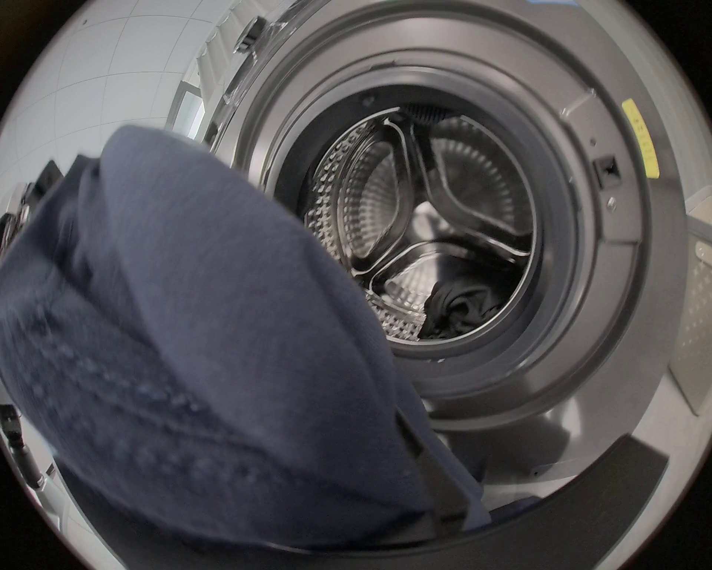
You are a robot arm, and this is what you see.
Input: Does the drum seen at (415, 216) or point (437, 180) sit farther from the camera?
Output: The drum seen at (415, 216)
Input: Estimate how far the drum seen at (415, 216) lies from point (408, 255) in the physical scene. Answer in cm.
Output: 9.3 centimetres
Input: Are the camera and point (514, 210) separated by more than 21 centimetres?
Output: Yep
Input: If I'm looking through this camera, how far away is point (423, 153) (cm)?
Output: 34.0 centimetres
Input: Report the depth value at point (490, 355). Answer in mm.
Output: 167 millimetres
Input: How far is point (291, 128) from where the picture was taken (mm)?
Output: 154 millimetres
